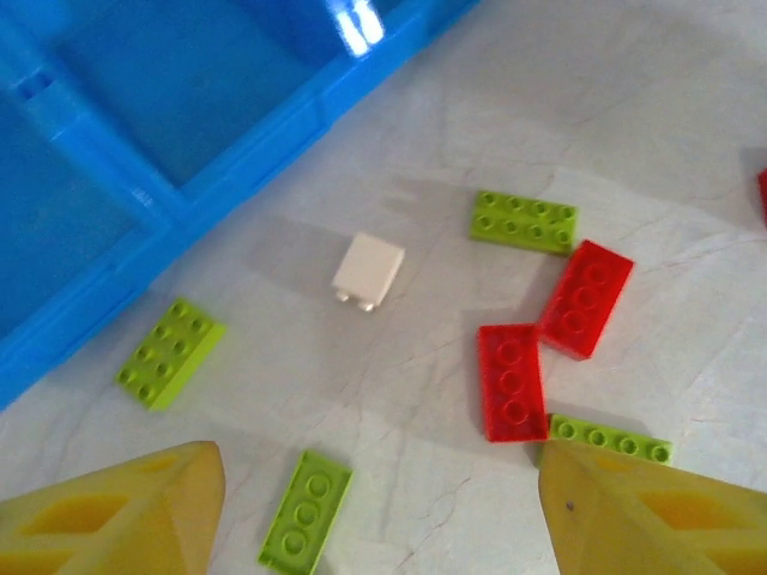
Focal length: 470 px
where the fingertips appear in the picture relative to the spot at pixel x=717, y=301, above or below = below
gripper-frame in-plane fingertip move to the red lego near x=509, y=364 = 2.9 in to the right / 3.1 in down
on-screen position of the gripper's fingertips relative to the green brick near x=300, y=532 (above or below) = above
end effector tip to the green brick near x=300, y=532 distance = 7.6 in
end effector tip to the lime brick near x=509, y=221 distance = 9.0 in
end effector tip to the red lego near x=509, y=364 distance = 7.2 in
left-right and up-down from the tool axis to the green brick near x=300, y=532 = 1.7 in to the left / 6.2 in down
